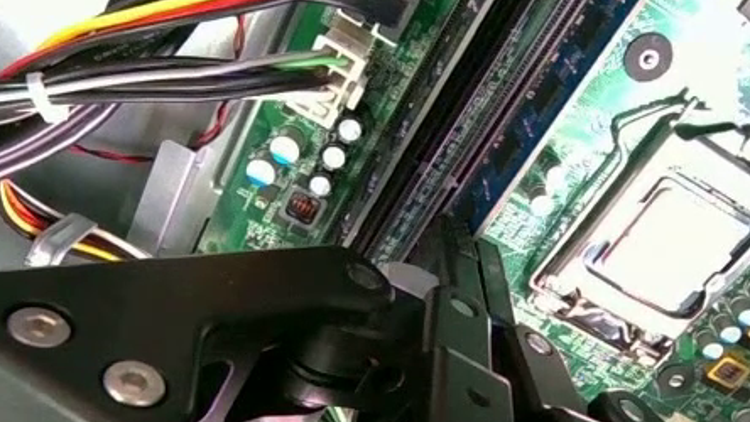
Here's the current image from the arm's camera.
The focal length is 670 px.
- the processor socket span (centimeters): 7
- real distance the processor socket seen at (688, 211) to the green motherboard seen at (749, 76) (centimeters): 4
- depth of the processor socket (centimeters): 18
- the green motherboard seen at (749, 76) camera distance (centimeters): 17
